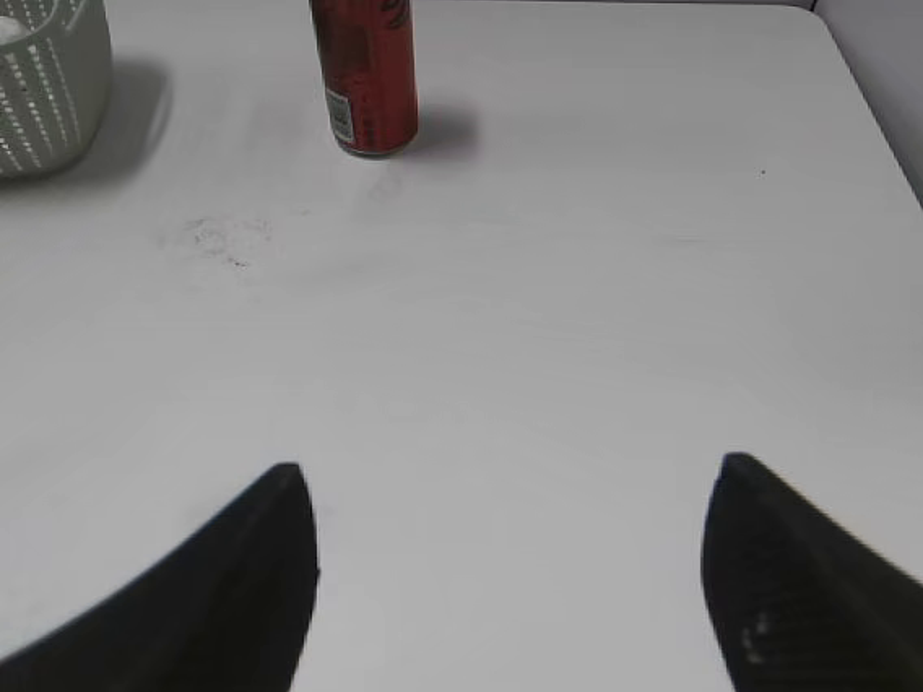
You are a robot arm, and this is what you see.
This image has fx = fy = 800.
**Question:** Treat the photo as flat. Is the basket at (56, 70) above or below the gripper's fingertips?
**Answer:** above

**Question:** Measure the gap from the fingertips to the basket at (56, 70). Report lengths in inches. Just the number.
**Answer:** 17.3

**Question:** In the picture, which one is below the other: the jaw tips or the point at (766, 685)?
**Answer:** the point at (766, 685)

